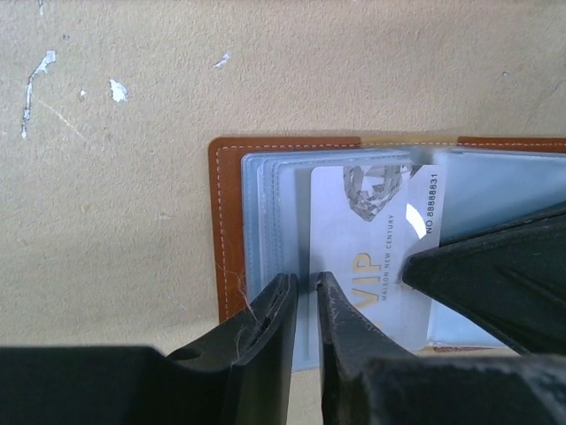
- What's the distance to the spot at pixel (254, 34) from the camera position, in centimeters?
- 13.7 centimetres
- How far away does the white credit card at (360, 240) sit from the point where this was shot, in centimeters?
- 14.9 centimetres
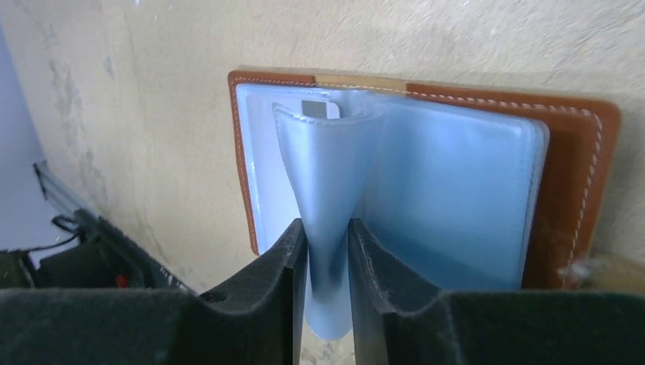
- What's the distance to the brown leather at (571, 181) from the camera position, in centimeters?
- 9.7 centimetres
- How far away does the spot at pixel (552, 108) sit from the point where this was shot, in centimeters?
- 9.7 centimetres
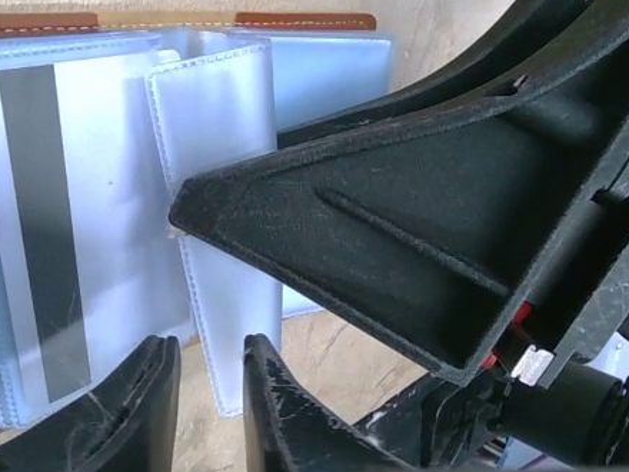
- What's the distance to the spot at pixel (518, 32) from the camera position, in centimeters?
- 17.7 centimetres
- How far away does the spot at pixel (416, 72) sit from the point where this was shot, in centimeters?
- 25.8 centimetres
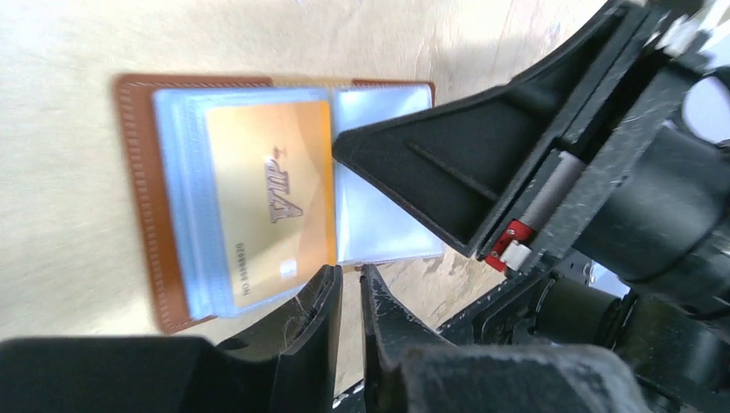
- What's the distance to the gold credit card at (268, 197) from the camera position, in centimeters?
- 16.4 centimetres
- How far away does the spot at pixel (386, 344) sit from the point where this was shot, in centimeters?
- 7.1 centimetres
